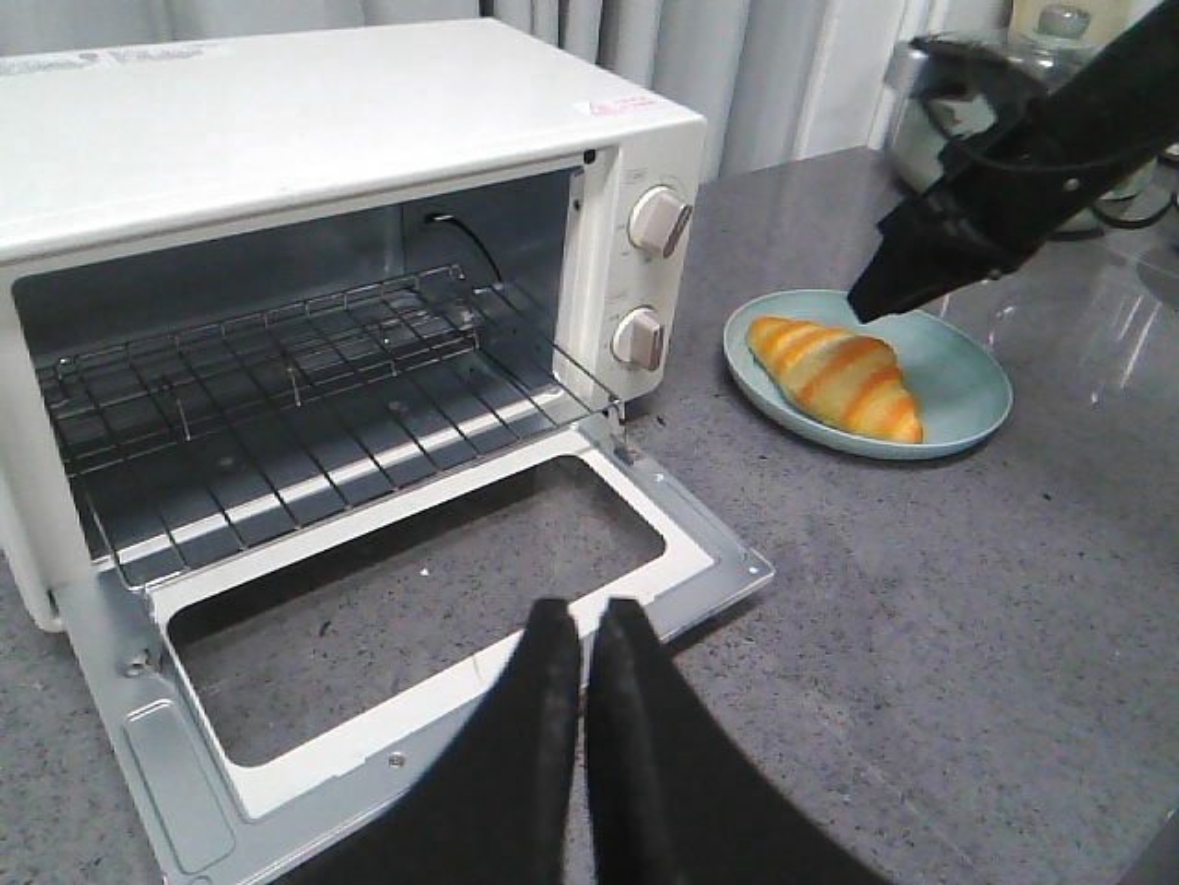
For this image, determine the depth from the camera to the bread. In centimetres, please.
About 59.8 cm.

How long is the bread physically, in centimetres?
I'd put the bread at 11.6 cm.

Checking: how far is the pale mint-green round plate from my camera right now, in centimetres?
Its depth is about 67.0 cm.

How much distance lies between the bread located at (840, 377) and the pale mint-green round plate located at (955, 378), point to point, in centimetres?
I get 12.5 cm.

